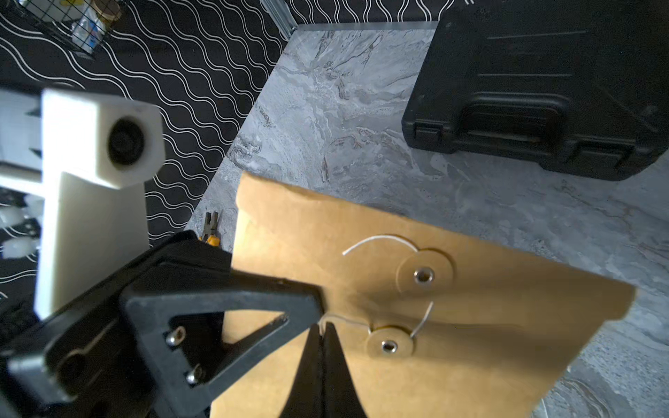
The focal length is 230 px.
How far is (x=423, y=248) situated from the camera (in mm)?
98

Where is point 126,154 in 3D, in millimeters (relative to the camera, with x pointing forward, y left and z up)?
(94, 80, 19)

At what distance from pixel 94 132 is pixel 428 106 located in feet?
1.077

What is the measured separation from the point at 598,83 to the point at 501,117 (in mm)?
77

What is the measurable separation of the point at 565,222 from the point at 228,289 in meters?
0.349

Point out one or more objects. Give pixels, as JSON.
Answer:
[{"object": "white string", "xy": [344, 318]}]

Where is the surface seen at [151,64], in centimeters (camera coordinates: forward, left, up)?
(47.7, 35.3, 26.6)

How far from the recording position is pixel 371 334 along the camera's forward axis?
0.113 meters

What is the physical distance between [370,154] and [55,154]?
368 millimetres

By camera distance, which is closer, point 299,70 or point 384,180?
point 384,180

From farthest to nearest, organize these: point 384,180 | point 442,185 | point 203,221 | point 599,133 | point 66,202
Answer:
point 203,221 > point 384,180 > point 442,185 > point 599,133 > point 66,202

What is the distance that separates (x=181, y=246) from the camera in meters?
0.125

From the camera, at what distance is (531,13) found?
0.284 metres

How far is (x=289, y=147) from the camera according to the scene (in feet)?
1.630

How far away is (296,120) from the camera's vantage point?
51.1 centimetres

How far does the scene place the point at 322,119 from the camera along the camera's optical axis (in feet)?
1.564

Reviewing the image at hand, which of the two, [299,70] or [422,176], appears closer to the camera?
[422,176]

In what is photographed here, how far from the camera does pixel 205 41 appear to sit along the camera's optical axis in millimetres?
537
